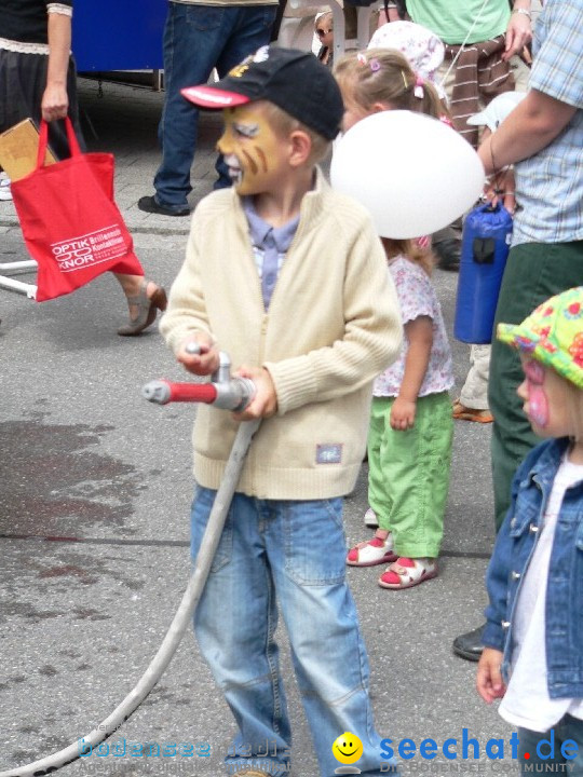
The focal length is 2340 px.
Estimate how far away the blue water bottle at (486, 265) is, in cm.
625.9
